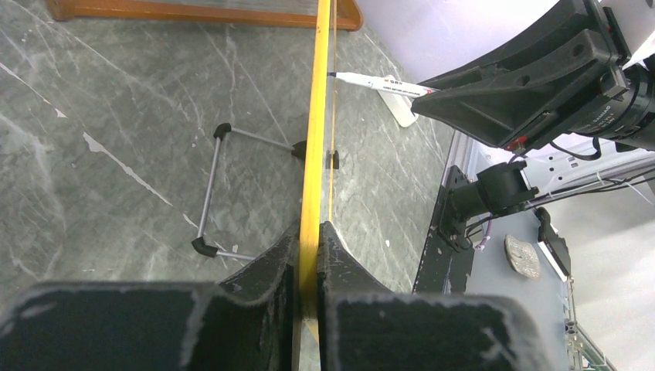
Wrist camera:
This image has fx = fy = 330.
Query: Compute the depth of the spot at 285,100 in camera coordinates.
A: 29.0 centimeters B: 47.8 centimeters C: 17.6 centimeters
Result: B
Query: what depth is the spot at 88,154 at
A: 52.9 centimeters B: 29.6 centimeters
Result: B
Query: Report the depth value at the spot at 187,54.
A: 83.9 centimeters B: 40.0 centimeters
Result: B
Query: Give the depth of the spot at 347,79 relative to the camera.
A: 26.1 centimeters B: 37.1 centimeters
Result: A
